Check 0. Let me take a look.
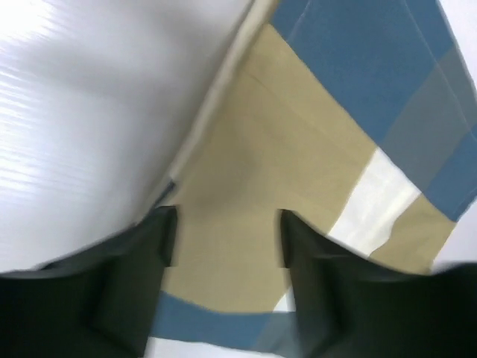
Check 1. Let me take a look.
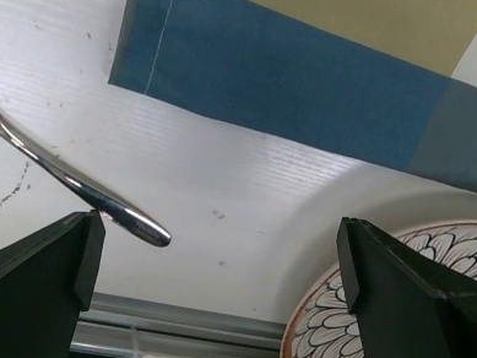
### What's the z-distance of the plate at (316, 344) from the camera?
35.9 cm.

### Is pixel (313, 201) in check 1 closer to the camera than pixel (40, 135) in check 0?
No.

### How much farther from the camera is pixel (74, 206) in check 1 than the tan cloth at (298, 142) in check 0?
6.2 cm.

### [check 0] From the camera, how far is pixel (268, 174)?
23.5 cm.

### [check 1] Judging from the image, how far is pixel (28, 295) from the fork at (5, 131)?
18.4 cm.

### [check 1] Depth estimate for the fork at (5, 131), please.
26.3 cm.

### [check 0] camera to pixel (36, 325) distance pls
5.7 cm.

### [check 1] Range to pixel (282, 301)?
35.4 cm.

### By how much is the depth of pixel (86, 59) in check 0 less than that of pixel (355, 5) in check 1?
10.2 cm.

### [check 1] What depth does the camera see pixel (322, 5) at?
24.4 cm.

